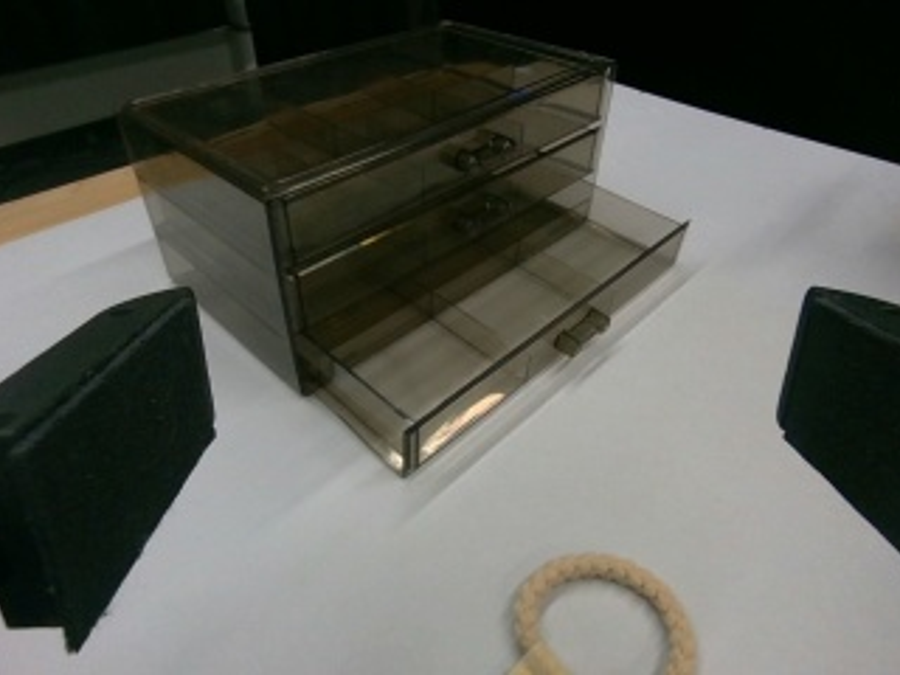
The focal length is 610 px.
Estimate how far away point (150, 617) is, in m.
0.212
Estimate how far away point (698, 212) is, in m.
0.427
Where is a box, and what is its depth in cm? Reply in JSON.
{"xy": [389, 181], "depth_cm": 26.1}
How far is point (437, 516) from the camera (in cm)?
24.4
